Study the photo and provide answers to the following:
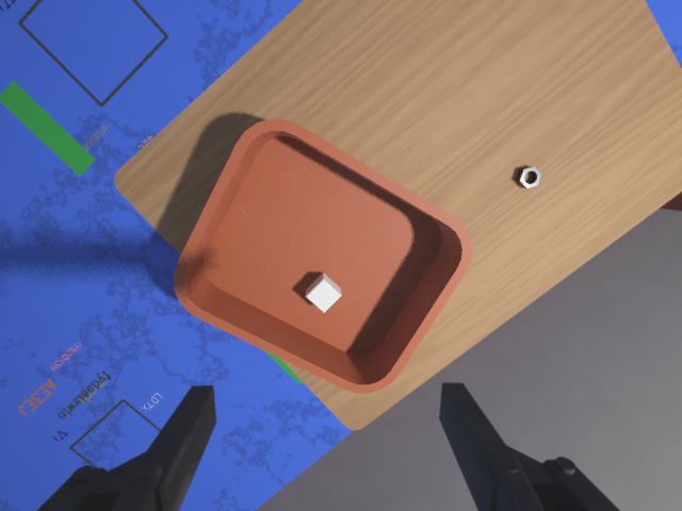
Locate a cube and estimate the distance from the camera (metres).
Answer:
(323, 293), 0.317 metres

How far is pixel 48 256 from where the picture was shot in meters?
0.324

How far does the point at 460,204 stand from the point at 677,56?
20.7 centimetres

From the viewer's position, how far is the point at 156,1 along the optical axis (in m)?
0.285

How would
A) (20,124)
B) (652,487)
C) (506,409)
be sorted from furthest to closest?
(506,409)
(652,487)
(20,124)

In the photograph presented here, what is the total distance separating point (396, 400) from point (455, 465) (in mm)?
455

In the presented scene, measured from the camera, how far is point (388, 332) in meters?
0.349

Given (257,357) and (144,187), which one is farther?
(257,357)

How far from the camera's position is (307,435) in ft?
1.229

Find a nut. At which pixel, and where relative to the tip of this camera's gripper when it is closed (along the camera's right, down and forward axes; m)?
(533, 180), offset (0.166, -0.118, 0.182)

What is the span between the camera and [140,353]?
0.347 meters

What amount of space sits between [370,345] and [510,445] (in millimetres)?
480

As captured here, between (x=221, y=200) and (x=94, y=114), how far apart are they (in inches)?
5.25

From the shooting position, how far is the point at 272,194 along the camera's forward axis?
0.317m

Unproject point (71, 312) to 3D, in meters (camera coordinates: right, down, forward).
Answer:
(-0.235, 0.050, 0.336)

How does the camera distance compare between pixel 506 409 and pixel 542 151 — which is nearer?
pixel 542 151

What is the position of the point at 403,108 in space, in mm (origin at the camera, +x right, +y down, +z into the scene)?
(50, -119, 310)

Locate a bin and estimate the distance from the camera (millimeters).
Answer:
(311,232), 326 millimeters

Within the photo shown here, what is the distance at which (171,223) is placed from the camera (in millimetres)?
322

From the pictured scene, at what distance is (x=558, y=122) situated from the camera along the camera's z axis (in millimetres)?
318
